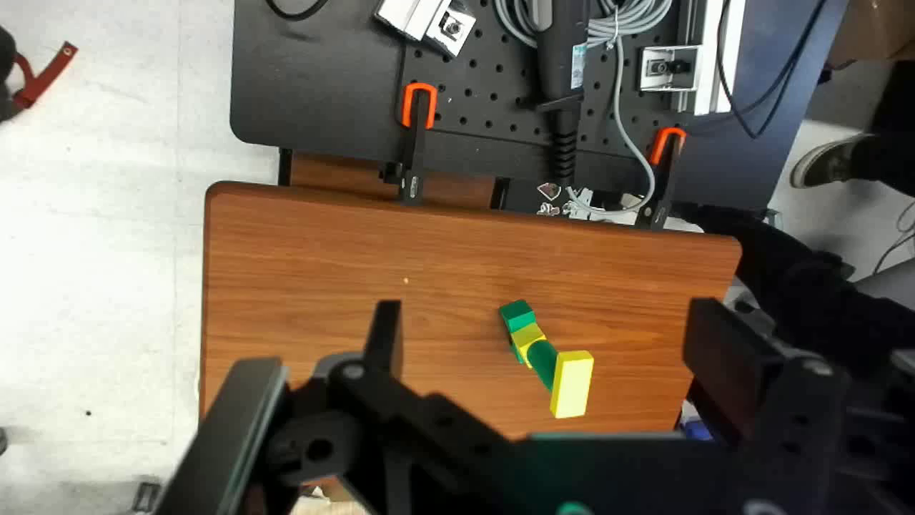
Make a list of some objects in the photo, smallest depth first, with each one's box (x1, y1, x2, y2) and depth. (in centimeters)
1. green and yellow toy: [499, 300, 593, 418], 46.3 cm
2. orange and black clamp: [393, 82, 437, 205], 46.4 cm
3. black perforated metal plate: [401, 0, 691, 155], 48.6 cm
4. silver metal bracket: [639, 45, 702, 92], 50.1 cm
5. orange and black clamp: [635, 127, 686, 230], 55.1 cm
6. red strap: [13, 42, 78, 109], 100.0 cm

